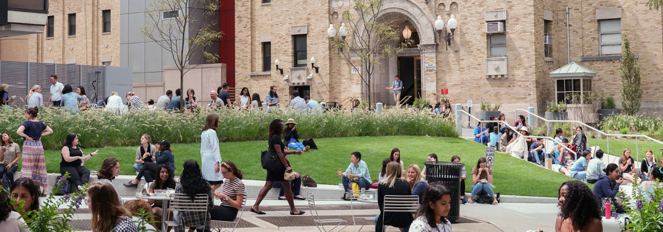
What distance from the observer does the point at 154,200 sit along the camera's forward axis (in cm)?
1004

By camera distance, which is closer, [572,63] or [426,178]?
[426,178]

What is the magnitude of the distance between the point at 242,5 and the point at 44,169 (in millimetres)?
24658

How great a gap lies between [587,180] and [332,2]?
20450mm

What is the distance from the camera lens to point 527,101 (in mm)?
30797

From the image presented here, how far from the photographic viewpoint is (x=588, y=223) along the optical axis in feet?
23.1

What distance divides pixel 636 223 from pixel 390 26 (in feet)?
88.8

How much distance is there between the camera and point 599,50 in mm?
31656

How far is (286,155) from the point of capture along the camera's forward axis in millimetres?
14797

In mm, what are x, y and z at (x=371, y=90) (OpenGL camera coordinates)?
(1950, 1220, -35156)

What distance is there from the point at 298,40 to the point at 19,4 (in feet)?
52.0

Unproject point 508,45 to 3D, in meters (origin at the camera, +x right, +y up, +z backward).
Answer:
(7.64, 3.02, -31.19)

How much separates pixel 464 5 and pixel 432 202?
2682 centimetres

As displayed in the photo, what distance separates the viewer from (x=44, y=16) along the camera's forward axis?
23375 millimetres

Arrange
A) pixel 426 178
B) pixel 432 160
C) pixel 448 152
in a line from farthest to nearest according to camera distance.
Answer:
pixel 448 152, pixel 432 160, pixel 426 178

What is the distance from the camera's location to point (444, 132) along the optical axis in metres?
26.2

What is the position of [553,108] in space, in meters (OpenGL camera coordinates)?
(9.08, 0.31, -29.59)

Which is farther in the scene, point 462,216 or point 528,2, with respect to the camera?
point 528,2

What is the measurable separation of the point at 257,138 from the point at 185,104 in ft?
9.81

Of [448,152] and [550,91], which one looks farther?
[550,91]

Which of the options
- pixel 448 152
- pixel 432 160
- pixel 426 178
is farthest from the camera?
pixel 448 152

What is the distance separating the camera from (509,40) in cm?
3114

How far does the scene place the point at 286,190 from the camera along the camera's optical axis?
1254 centimetres
